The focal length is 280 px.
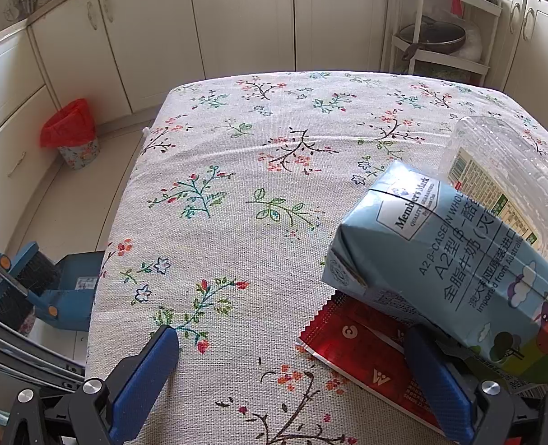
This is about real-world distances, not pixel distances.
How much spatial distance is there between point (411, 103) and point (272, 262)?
9.11 inches

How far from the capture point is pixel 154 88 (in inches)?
40.50

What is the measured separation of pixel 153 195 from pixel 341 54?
43.62 inches

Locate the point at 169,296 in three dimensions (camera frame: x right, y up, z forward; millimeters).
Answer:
(-51, -35, 125)

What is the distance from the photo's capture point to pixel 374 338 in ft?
0.350

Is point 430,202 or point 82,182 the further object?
point 82,182

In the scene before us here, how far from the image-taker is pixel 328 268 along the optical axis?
9.4 centimetres

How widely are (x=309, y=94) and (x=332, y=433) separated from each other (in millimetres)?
268

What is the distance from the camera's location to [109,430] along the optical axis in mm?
50

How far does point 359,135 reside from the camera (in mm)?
204

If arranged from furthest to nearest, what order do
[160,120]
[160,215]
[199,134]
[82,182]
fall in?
[82,182] > [160,120] > [199,134] > [160,215]

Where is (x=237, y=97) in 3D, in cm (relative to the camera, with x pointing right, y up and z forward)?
(-3.6, 12.3, 25.2)

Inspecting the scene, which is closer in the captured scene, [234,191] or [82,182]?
[234,191]

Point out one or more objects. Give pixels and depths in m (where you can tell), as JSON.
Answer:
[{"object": "red liner", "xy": [69, 131], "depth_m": 0.857}, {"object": "blue milk carton", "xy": [463, 268], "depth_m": 0.069}, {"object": "red wrapper", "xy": [364, 354], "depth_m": 0.103}, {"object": "floral tablecloth", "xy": [247, 226], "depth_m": 0.150}, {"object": "pan", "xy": [437, 38], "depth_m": 0.705}, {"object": "clear plastic bottle", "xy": [531, 191]}]

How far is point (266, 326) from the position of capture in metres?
0.114

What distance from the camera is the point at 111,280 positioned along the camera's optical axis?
0.429 ft

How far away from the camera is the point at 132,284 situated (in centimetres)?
12.9

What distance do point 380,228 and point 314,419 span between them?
7.6 centimetres
